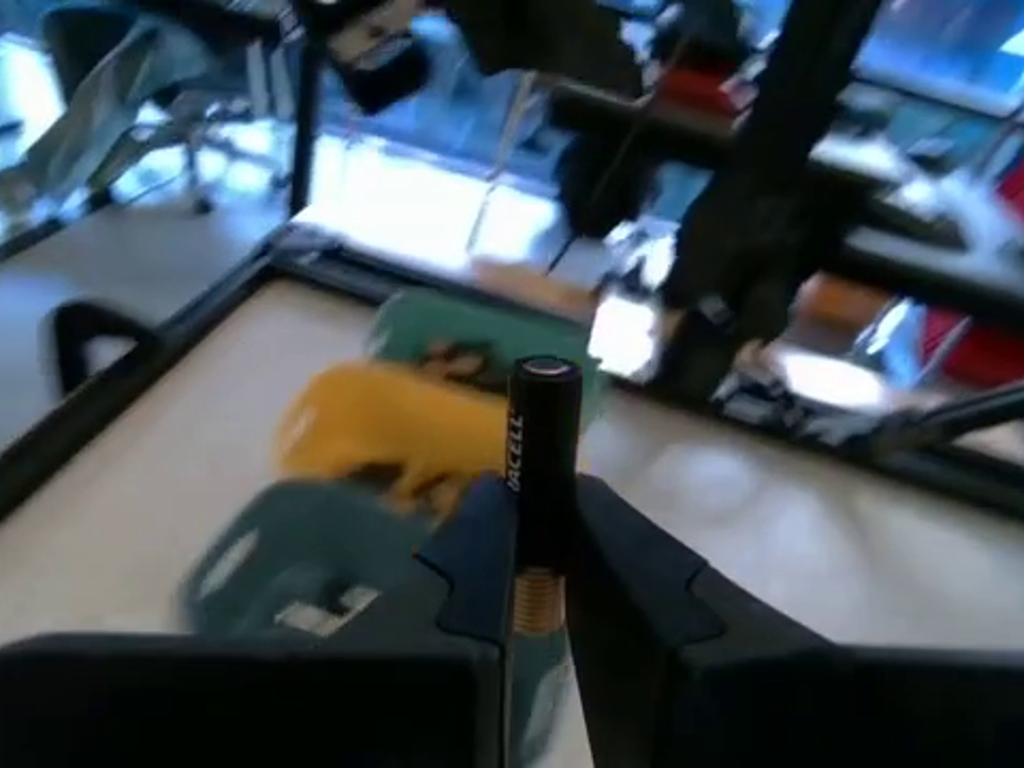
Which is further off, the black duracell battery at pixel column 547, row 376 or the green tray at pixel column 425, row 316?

the green tray

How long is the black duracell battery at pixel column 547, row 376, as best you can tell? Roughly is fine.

0.03 m

